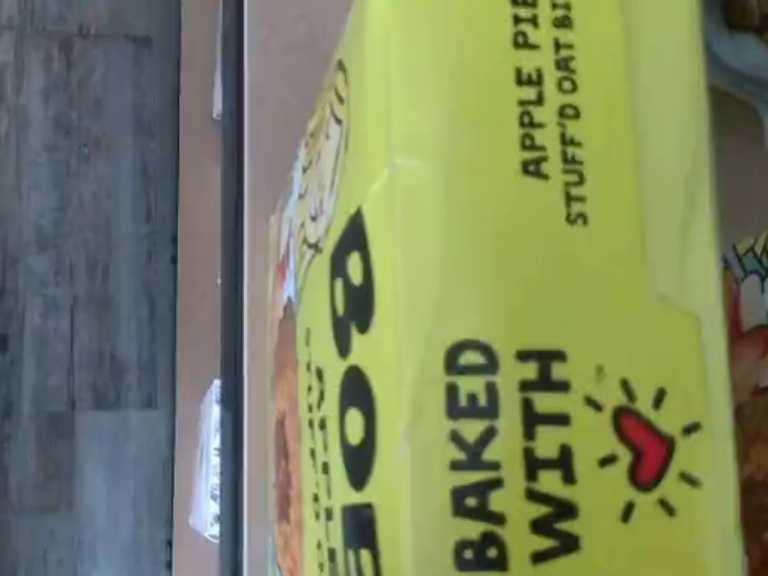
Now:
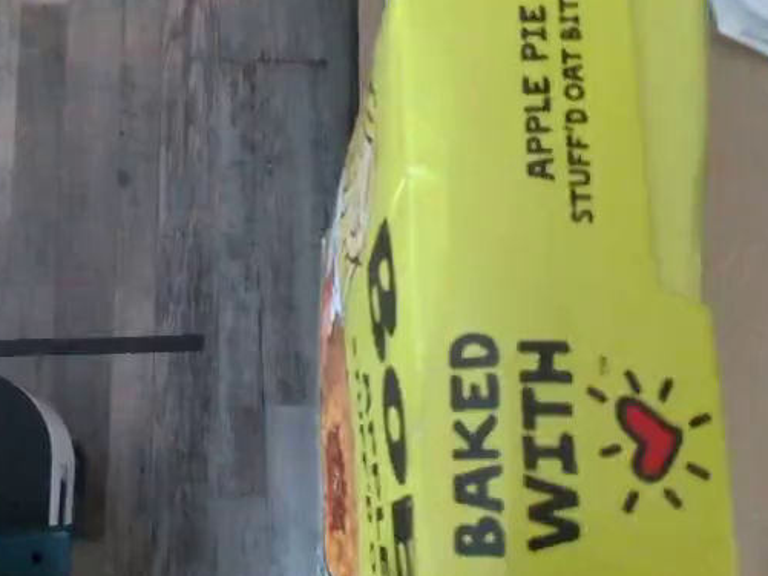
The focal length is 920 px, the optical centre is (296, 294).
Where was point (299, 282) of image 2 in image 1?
[116, 277]
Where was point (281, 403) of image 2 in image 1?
[92, 409]
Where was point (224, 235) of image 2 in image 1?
[33, 225]
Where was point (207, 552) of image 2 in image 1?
[5, 572]
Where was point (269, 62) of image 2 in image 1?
[87, 36]
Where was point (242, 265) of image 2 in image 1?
[53, 259]
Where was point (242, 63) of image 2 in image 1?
[58, 37]
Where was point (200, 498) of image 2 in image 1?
out of view
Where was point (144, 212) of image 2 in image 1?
out of view
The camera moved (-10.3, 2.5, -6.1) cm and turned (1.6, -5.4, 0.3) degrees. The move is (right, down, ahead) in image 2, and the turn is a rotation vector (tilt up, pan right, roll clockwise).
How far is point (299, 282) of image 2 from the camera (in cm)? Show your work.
Match in image 1: (116, 277)
Lens distortion: small
Corrected for the turn = (116, 277) rotated by (-1.6, 5.4, -0.3) degrees = (205, 303)
Parallax in x = 205 − 299 = -94 px
Pixels from centre = 205 − 296 = -91 px
Depth = (focal length × move right − pixels from centre × move ahead) / parallax = (920 × (-10.3) − (-91) × (-6.1)) / (-94) = (-9476 − 555.1) / (-94) = -10031.1 / (-94) = 106.7 cm
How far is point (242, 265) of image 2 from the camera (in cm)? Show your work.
Match in image 1: (53, 259)
Lens distortion: small
Corrected for the turn = (53, 259) rotated by (-1.6, 5.4, -0.3) degrees = (144, 286)
Parallax in x = 144 − 242 = -98 px
Pixels from centre = 144 − 296 = -152 px
Depth = (focal length × move right − pixels from centre × move ahead) / parallax = (920 × (-10.3) − (-152) × (-6.1)) / (-98) = (-9476 − 927.2) / (-98) = -10403.2 / (-98) = 106.2 cm
